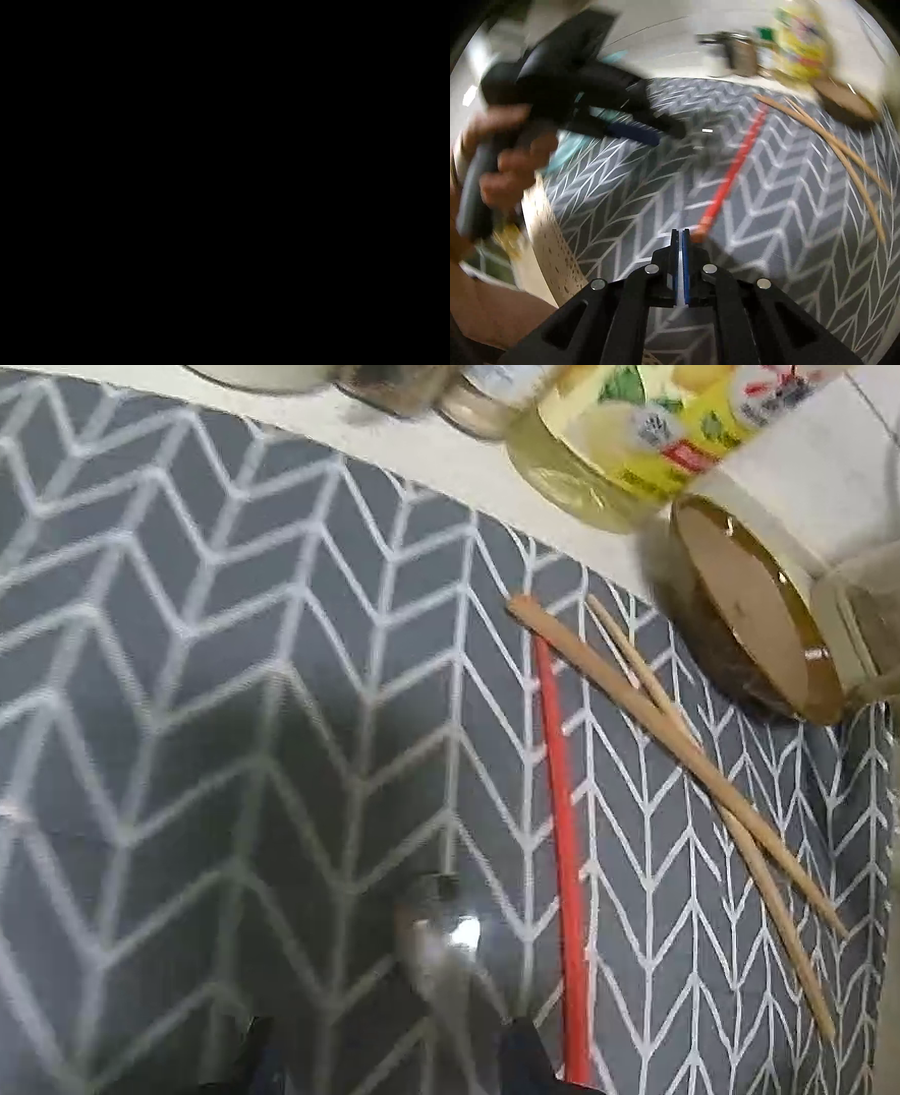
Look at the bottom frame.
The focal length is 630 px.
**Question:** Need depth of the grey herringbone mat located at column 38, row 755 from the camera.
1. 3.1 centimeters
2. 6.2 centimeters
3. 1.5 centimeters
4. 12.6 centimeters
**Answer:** 4

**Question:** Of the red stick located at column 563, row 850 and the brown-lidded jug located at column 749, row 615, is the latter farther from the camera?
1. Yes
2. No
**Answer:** 1

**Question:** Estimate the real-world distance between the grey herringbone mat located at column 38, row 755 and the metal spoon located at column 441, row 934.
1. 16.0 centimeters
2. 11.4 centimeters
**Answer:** 2

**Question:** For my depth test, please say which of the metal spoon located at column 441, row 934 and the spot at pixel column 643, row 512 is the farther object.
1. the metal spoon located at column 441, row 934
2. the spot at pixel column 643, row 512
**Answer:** 2

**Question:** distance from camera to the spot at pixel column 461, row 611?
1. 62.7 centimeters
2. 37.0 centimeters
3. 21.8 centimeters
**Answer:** 3

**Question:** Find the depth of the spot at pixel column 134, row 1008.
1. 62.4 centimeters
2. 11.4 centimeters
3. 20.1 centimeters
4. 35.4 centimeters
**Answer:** 2

